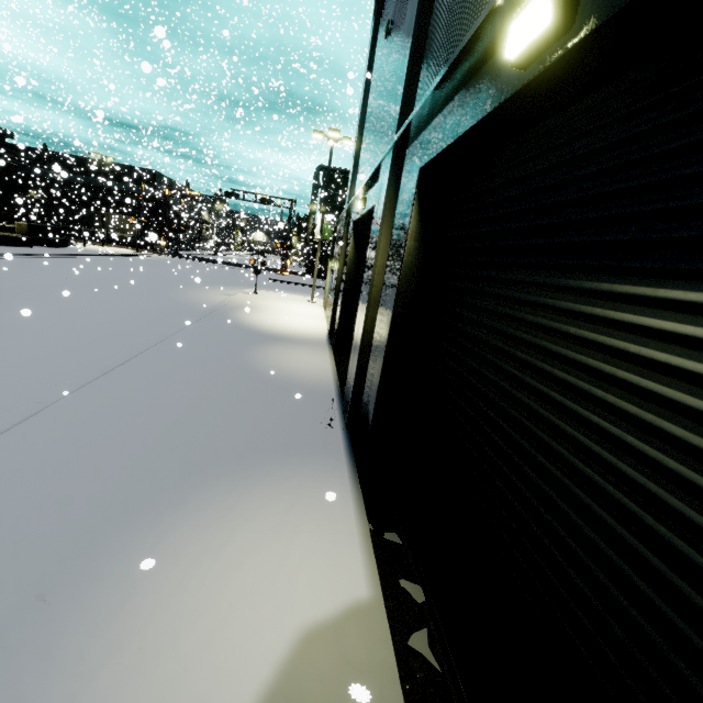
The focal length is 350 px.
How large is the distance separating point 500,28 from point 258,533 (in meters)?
5.03

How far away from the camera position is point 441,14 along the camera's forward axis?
14.9ft

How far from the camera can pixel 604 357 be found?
1855mm

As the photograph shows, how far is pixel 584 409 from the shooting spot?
76.4 inches

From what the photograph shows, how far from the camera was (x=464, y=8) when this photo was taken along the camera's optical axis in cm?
370

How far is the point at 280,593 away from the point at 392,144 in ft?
19.4

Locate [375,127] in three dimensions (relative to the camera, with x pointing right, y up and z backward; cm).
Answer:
(64, 610, -959)

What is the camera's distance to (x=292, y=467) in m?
5.18

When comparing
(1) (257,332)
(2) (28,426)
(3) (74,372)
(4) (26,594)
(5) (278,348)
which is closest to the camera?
(4) (26,594)

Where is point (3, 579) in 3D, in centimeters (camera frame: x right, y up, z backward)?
(-296, -194, -299)

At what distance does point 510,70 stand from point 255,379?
7.27 meters

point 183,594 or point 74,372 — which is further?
point 74,372

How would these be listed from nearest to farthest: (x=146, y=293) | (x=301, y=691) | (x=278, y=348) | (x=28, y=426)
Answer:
(x=301, y=691) → (x=28, y=426) → (x=278, y=348) → (x=146, y=293)

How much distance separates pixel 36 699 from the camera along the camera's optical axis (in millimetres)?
2293

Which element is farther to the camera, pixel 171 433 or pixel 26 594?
pixel 171 433

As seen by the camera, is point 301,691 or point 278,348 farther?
point 278,348

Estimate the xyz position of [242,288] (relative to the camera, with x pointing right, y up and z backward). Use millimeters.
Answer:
(-8352, 4826, -26859)

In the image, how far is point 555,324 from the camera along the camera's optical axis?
2252 millimetres

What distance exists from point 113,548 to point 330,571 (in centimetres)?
213

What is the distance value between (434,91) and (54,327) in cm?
1218

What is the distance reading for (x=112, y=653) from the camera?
2.61 m

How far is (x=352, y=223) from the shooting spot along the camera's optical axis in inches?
495

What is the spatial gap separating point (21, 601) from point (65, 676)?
2.74 ft
